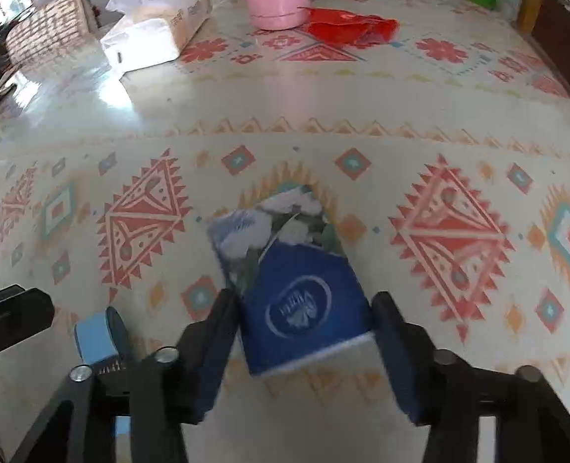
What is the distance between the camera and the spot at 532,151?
16.2 cm
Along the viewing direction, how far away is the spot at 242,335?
11.3 cm
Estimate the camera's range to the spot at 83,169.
21.4 cm
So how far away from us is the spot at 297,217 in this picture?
13.4 cm
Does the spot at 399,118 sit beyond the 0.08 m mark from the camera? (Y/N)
Y
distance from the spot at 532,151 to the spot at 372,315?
17.9 cm
